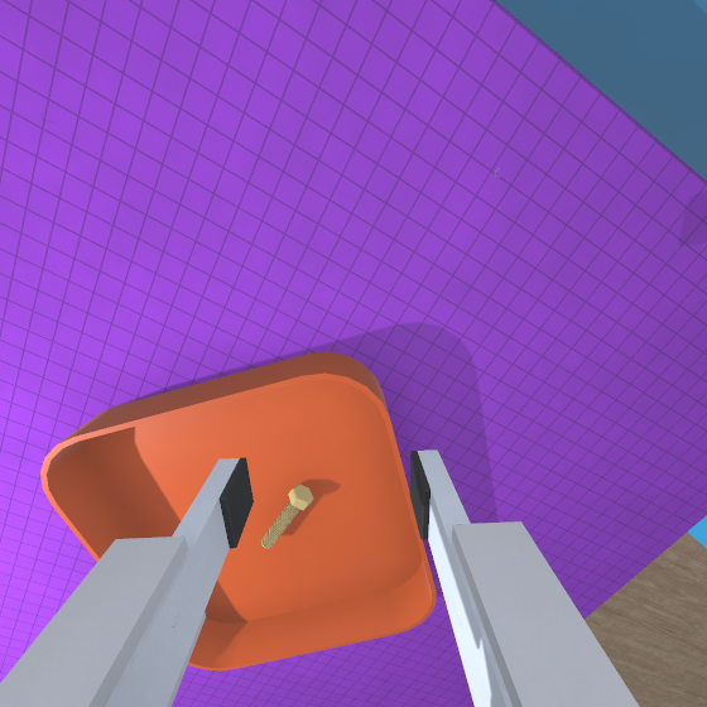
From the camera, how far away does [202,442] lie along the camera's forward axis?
26.2 cm

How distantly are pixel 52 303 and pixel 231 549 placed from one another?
0.842 feet

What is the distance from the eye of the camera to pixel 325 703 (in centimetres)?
40.7

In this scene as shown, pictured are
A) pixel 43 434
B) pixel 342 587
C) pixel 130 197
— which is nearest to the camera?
pixel 130 197

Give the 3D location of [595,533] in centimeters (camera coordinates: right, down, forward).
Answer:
(24.5, 18.2, 32.0)

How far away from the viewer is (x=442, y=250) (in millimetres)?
220

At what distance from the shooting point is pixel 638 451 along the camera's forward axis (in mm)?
287

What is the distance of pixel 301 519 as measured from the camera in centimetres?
29.5

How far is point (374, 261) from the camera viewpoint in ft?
0.724

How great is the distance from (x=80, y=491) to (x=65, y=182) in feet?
0.738

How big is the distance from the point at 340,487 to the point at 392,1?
1.097 feet

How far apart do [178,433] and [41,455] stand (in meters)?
0.119

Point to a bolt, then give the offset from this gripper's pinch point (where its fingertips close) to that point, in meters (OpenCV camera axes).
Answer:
(297,503), offset (-0.038, 0.078, 0.143)

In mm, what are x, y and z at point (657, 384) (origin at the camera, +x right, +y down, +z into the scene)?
(253, 26, 263)

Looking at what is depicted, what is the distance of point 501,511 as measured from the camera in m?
0.305

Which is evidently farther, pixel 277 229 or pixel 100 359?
pixel 100 359

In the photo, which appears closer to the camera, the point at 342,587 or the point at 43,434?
the point at 43,434

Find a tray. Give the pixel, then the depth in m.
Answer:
[285,443], 0.265 m

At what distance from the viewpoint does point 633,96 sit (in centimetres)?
32.8
